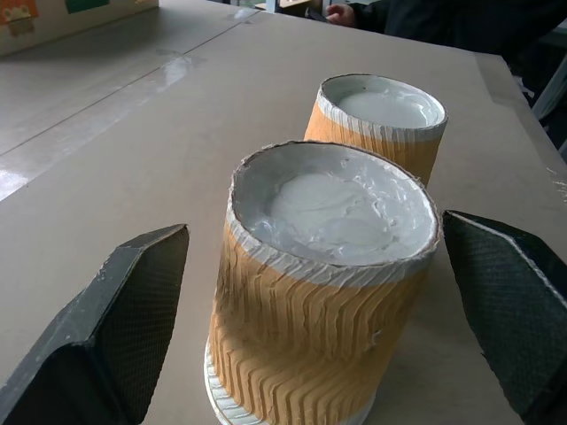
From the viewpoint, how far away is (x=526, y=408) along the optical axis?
65 millimetres

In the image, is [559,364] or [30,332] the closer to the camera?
[559,364]

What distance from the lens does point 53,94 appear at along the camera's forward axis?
11.30 inches

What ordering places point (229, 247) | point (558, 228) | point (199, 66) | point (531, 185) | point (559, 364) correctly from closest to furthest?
point (559, 364), point (229, 247), point (558, 228), point (531, 185), point (199, 66)

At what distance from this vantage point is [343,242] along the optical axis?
3.02 inches

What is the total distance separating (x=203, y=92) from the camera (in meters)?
0.316

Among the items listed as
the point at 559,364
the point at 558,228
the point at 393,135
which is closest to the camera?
the point at 559,364

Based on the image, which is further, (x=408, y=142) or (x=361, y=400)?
(x=408, y=142)

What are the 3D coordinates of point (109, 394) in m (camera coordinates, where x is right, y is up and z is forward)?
(-0.030, -0.032, 0.060)

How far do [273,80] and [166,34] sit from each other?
0.183 metres

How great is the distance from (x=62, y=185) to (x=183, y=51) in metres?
0.257

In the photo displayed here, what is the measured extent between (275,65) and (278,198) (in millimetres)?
340

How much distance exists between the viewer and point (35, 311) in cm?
13.9

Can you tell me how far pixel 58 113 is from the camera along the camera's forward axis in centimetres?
26.5

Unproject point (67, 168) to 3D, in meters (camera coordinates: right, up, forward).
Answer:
(-0.134, 0.028, 0.214)

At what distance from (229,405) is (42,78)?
33.6 centimetres

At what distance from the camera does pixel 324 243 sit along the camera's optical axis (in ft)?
0.250

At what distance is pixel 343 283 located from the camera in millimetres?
73

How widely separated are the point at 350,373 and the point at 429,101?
0.113m

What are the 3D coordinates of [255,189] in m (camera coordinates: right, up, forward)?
(-0.007, 0.006, 0.092)

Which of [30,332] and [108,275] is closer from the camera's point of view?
[108,275]

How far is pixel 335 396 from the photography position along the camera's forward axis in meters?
0.089

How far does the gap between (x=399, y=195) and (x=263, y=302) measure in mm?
45
